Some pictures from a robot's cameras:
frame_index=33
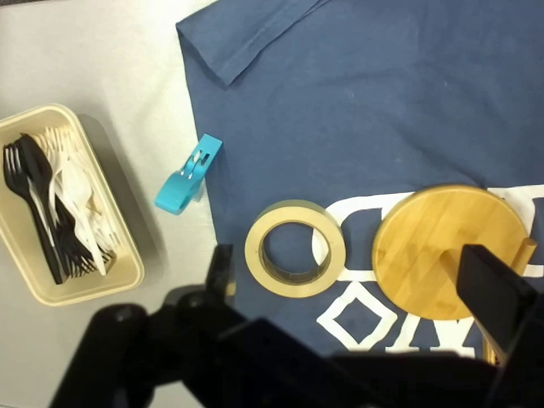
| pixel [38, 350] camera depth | 59.7 centimetres. |
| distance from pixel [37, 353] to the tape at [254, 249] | 38.4 centimetres. |
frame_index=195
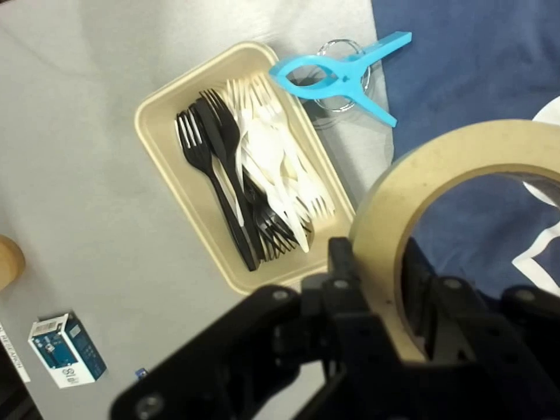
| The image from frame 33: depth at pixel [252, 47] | 41.1 centimetres. |
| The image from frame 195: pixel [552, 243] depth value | 41.2 centimetres. |
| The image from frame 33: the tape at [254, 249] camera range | 47.5 centimetres. |
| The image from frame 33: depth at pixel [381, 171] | 45.1 centimetres. |
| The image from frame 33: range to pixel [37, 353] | 60.0 centimetres. |
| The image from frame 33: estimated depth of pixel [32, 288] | 49.3 centimetres. |
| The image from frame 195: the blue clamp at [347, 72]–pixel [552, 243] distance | 26.4 centimetres. |
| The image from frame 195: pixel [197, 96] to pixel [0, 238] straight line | 32.9 centimetres. |
